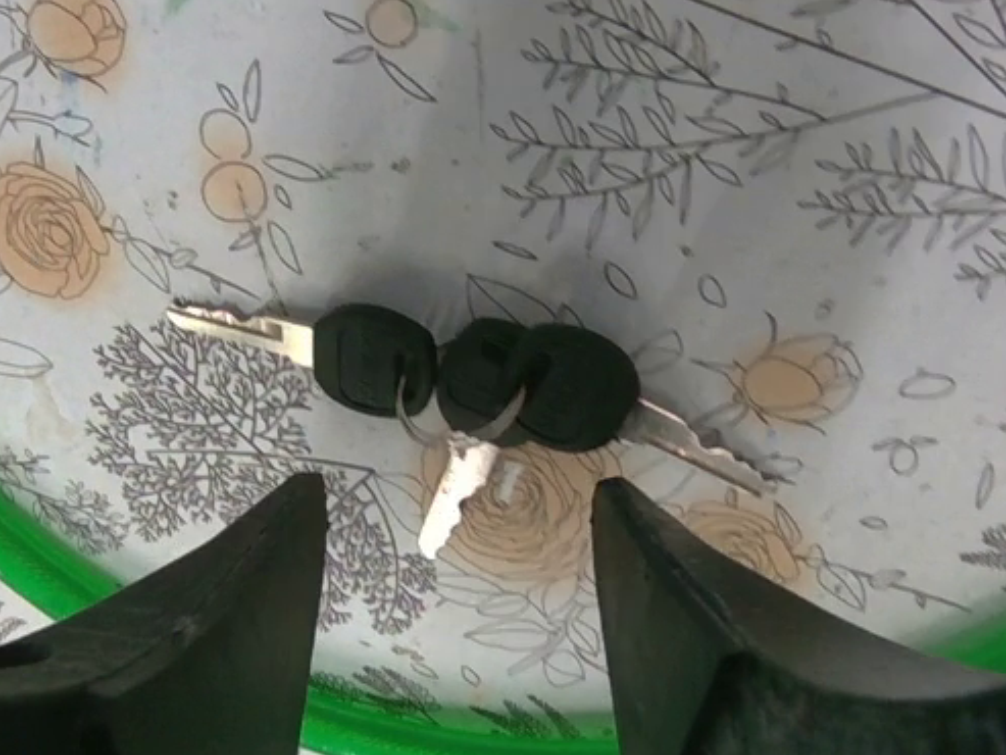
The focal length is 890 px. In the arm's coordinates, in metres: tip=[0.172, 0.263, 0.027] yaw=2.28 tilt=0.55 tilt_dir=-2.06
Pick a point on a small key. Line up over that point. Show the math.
Small key: pixel (368, 349)
Spot straight below the gripper: (483, 447)
Gap right in the image ≈ -0.019 m
Gap up in the image ≈ 0.021 m
Image right, in the arm's axes = (cos(yaw), sin(yaw)) = (cos(2.28), sin(2.28)) = (-0.651, 0.759)
Image up, in the arm's axes = (-sin(yaw), cos(yaw)) = (-0.759, -0.651)
Move = gap right × image right + gap up × image up = -0.019 × (-0.651, 0.759) + 0.021 × (-0.759, -0.651) = (-0.004, -0.028) m
Goal = tip + move = (0.172, 0.263) + (-0.004, -0.028) = (0.168, 0.235) m
Distance to move = √((-0.004)² + (-0.028)²) = 0.028 m
Lined up already (within 0.02 m)? 0.028 ≥ 0.02, so no
